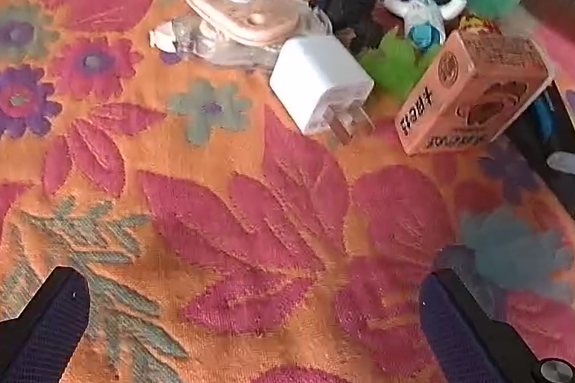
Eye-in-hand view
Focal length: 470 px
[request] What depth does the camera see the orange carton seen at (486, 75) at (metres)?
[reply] 0.141 m
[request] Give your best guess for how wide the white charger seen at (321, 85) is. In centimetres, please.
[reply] 4.3 cm
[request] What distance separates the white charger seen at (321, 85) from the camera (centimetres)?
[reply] 16.6 cm
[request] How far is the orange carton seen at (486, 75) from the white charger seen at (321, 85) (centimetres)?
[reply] 5.9 cm
